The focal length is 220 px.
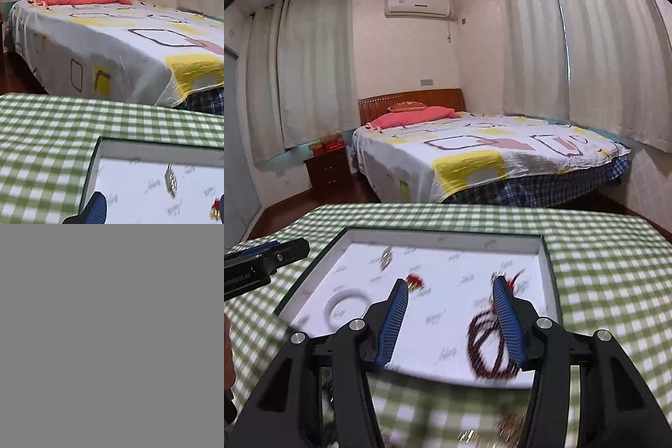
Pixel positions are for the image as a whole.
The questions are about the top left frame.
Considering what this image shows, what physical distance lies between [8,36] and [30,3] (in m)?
0.431

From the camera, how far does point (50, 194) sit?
24.3 cm

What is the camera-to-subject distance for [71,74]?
833 mm

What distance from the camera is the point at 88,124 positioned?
39.6 centimetres

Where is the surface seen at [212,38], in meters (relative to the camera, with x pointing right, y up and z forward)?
(0.421, 0.339, 0.868)

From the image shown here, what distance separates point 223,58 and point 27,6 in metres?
1.665

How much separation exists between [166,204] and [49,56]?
93.9 cm

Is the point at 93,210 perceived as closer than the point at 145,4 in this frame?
Yes

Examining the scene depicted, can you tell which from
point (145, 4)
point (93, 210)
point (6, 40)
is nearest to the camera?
point (93, 210)

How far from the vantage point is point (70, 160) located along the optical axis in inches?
11.61

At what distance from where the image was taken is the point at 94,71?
685 mm

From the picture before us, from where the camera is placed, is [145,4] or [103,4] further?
[145,4]

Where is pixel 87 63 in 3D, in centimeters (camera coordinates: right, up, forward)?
(-8.5, 15.8, 71.3)

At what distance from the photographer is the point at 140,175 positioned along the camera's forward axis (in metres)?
0.272

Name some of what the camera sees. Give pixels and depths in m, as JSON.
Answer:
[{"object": "bed", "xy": [149, 53], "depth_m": 0.501}, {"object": "shallow white box", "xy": [106, 146], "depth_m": 0.290}]

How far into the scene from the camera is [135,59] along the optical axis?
526mm

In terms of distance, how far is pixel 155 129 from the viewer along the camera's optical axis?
0.390 m

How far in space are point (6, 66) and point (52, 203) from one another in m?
2.075
